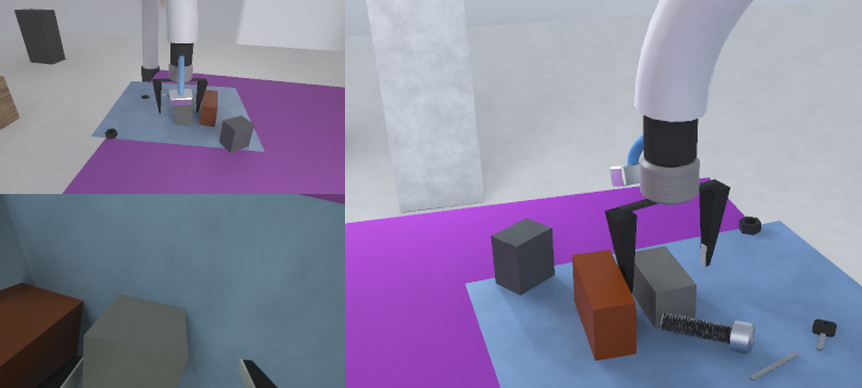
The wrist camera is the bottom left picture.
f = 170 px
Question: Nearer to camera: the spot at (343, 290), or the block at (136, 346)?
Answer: The block at (136, 346).

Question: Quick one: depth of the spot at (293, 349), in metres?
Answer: Roughly 0.127 m.

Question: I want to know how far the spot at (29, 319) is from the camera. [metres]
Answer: Roughly 0.088 m.

